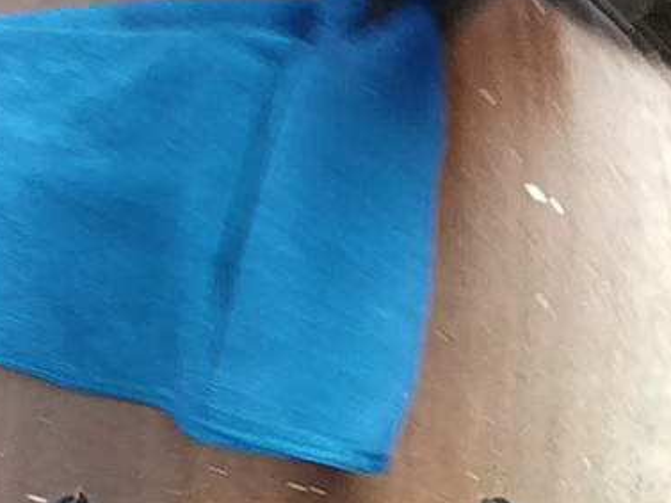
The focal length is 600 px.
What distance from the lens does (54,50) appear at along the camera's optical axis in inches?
8.22

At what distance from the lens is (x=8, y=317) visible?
0.188m

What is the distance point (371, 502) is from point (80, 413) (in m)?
0.099

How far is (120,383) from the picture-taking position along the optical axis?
0.179 meters

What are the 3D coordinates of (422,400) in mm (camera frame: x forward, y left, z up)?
(165, -25, -42)

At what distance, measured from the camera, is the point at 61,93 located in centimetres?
20.3

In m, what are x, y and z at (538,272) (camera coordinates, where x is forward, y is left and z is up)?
(0.167, -0.059, -0.006)

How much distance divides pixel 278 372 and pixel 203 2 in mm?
144

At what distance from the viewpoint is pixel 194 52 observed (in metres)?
0.194

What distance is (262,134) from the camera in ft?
0.599

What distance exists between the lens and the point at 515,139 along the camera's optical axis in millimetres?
178

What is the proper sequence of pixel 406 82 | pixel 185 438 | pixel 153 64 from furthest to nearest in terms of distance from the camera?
pixel 153 64
pixel 185 438
pixel 406 82

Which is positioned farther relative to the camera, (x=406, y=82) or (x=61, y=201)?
(x=61, y=201)

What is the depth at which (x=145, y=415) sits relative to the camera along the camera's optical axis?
0.178m

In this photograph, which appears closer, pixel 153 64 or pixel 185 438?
pixel 185 438

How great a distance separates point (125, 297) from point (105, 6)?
12.4cm

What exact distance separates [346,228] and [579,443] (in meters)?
0.090

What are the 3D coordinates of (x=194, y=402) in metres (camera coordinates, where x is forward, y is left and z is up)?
(0.171, 0.041, -0.045)

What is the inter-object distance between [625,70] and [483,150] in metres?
0.058

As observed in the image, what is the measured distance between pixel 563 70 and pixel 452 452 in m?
0.123

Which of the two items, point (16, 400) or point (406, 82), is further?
point (16, 400)

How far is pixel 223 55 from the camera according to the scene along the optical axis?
0.628ft

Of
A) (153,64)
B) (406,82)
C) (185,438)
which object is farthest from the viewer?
(153,64)
